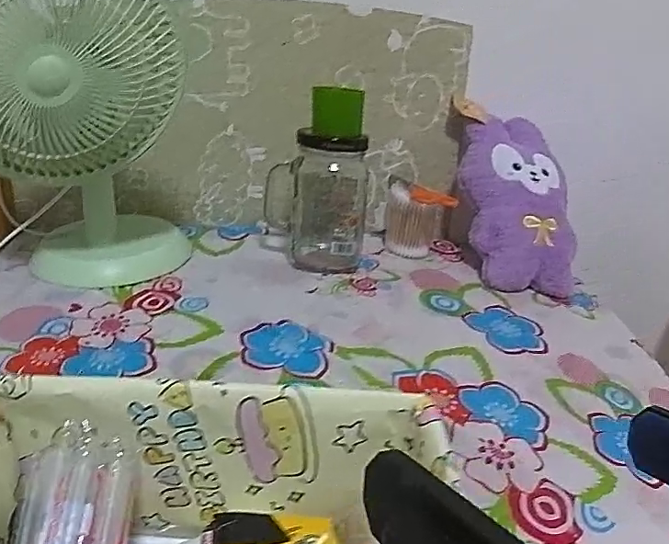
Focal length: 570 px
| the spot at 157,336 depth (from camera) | 17.2 inches |
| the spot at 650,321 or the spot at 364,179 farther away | the spot at 650,321 |
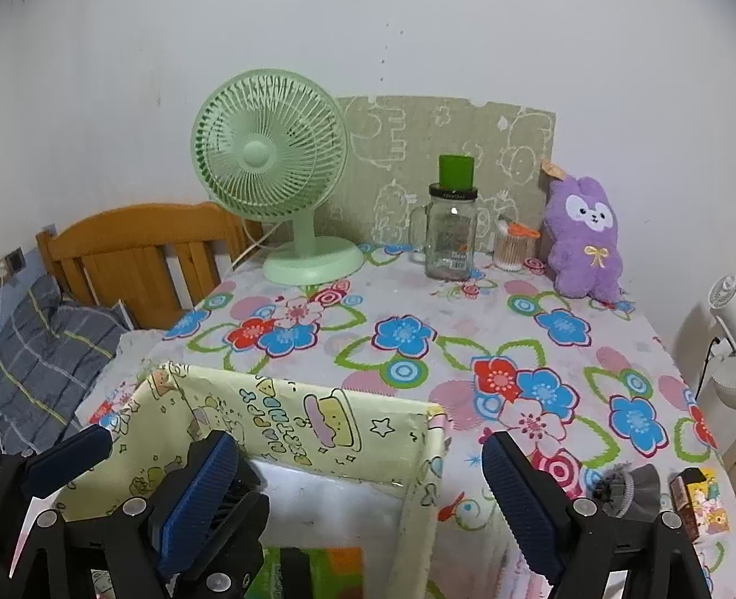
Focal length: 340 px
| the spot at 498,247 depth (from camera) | 21.6 inches |
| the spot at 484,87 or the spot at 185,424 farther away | the spot at 484,87 |
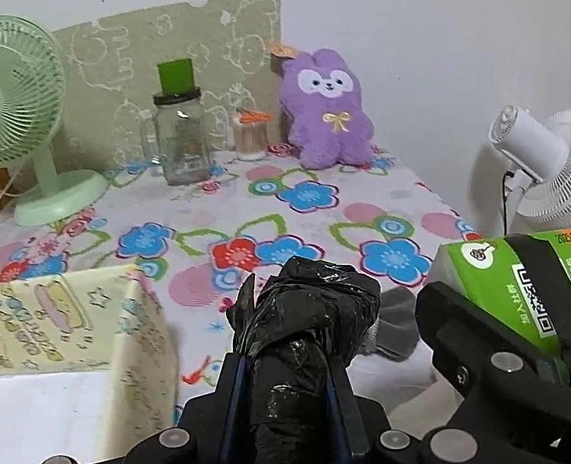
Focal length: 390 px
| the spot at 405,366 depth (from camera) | 10.6 inches |
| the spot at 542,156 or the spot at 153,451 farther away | the spot at 542,156 |
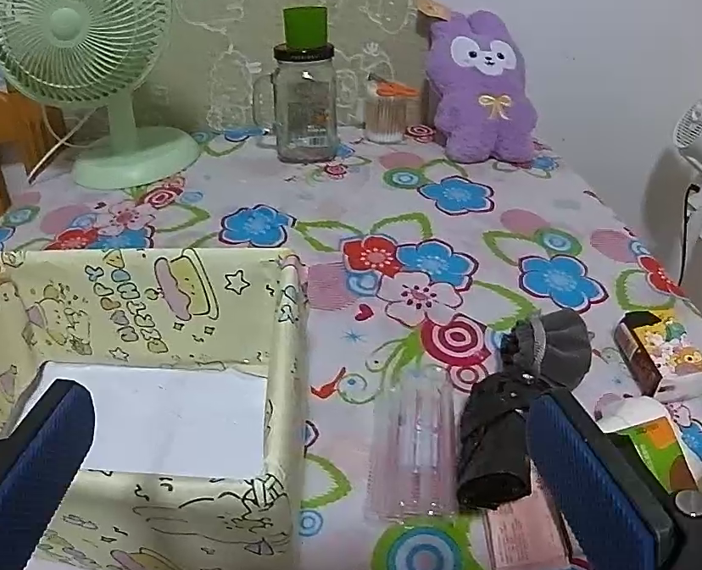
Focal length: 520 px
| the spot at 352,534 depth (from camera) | 9.8 inches |
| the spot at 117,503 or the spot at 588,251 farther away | the spot at 588,251 |
